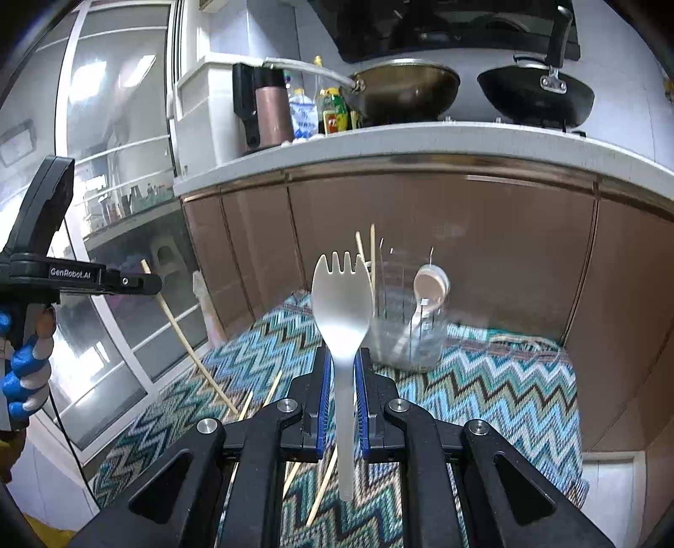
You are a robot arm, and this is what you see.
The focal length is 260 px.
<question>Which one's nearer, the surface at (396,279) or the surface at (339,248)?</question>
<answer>the surface at (396,279)</answer>
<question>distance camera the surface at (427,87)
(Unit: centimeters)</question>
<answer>44.0 cm</answer>
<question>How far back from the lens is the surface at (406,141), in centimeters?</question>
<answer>33.5 cm</answer>
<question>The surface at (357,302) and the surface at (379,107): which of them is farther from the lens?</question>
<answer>the surface at (379,107)</answer>
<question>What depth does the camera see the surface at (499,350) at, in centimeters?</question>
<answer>35.8 cm</answer>
